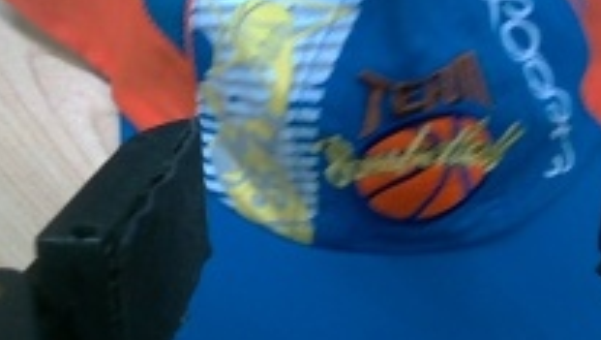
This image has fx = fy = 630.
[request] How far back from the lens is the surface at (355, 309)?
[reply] ~18.2 centimetres
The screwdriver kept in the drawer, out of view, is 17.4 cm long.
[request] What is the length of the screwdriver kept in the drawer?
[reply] 17.4 cm
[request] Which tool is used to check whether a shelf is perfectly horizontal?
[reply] A spirit level
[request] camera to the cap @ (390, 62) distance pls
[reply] ~11.5 centimetres
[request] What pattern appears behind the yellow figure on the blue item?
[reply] White and blue stripes
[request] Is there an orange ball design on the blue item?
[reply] Yes, there is an orange ball design on the blue item.
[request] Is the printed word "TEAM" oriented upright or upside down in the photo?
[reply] Approximately upright
